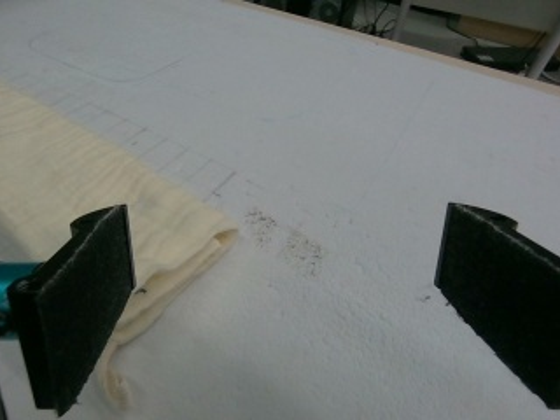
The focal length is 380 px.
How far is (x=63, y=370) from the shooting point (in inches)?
2.51

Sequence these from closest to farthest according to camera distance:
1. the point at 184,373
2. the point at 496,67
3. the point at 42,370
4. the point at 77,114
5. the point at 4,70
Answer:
the point at 42,370, the point at 184,373, the point at 77,114, the point at 4,70, the point at 496,67

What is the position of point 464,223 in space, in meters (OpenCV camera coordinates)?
(0.043, 0.003, 0.094)

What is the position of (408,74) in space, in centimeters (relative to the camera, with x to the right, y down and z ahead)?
(11.8, -12.5, 36.3)

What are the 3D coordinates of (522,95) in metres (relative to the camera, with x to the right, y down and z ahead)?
(0.213, -0.101, 0.355)

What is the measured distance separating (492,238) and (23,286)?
0.092 meters

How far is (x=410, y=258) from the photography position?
20.7cm

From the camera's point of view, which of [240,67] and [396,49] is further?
[396,49]

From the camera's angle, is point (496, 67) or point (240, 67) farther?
point (496, 67)

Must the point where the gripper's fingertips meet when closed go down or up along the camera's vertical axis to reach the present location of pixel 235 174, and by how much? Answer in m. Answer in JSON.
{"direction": "up", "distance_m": 0.029}

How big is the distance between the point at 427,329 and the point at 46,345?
0.162m

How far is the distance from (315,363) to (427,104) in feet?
0.818

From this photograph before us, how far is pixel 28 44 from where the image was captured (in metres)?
0.339

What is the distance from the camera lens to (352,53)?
386mm

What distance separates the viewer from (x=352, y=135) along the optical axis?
0.927 ft

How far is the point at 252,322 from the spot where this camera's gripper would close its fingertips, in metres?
0.072

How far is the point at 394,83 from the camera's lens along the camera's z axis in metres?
0.349

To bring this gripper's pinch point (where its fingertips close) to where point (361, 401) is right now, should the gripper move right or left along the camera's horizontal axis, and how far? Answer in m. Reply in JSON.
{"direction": "right", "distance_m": 0.033}

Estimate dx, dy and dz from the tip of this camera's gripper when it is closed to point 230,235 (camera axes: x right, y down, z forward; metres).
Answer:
(-0.025, 0.007, 0.086)

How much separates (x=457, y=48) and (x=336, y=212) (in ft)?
7.475

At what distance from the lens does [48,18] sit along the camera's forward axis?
387 millimetres

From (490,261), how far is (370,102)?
0.839 ft

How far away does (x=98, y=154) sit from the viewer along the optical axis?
21.2 centimetres

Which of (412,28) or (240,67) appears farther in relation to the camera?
(412,28)

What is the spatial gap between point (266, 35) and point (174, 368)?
35.1 cm

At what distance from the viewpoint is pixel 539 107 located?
34.2cm

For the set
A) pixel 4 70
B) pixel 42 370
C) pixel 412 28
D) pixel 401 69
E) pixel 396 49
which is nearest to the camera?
pixel 42 370
